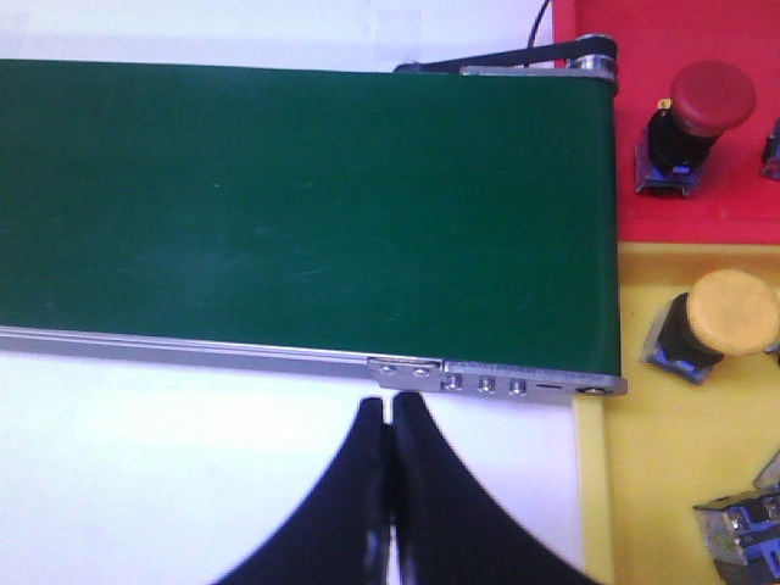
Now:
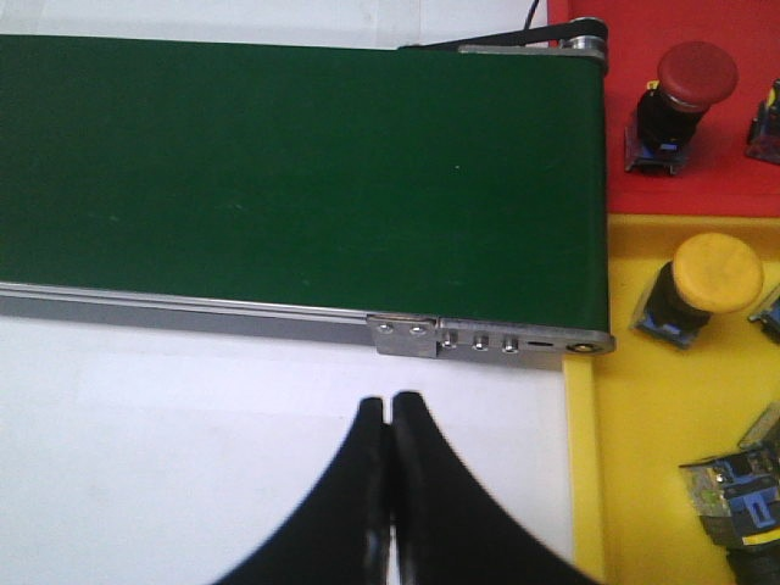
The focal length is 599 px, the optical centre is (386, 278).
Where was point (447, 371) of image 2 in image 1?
[452, 405]
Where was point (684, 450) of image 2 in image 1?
[698, 488]
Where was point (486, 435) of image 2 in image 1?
[493, 473]
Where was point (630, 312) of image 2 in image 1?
[641, 344]
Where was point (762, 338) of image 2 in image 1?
[777, 370]
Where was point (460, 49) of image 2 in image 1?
[462, 70]
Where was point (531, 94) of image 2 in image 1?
[538, 120]
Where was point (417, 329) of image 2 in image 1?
[420, 372]
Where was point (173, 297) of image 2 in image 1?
[166, 341]
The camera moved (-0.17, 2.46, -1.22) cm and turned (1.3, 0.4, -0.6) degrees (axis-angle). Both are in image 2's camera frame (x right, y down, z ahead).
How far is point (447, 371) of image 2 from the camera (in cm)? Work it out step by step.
Same point in image 1: (452, 405)
Lens distortion: small
With the camera's turn undone = (452, 405) rotated by (-1.3, -0.4, 0.6) degrees = (447, 420)
Parallax in y = 420 − 371 = 49 px
Pixels from centre = 420 − 278 = 142 px
Depth = (focal length × move down − pixels from centre × move ahead) / parallax = (599 × 2.46 − 142 × (-1.22)) / 49 = (1473.54 − (-173.24)) / 49 = 1646.78 / 49 = 33.6 cm
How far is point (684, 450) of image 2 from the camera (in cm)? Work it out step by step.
Same point in image 1: (698, 488)
Lens distortion: small
With the camera's turn undone = (698, 488) rotated by (-1.3, -0.4, 0.6) degrees = (693, 506)
Parallax in y = 506 − 450 = 56 px
Pixels from centre = 506 − 278 = 228 px
Depth = (focal length × move down − pixels from centre × move ahead) / parallax = (599 × 2.46 − 228 × (-1.22)) / 56 = (1473.54 − (-278.16)) / 56 = 1751.7 / 56 = 31.3 cm
